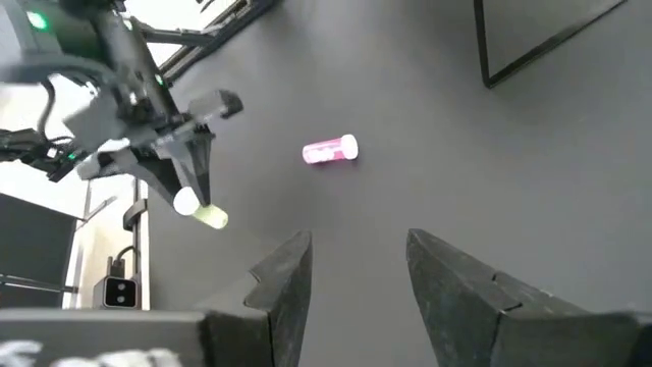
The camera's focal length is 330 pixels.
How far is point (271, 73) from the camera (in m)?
0.53
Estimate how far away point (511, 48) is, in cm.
34.7
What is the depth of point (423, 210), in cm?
32.2
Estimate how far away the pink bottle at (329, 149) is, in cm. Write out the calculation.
Real size ≈ 6.9 cm
Edge pixels: (302, 152), (358, 146)
Apparent size = √((358 - 302)² + (152 - 146)²) = 56 px
Depth = focal length × real size / apparent size = 330 × 6.9 / 56 = 40.7 cm
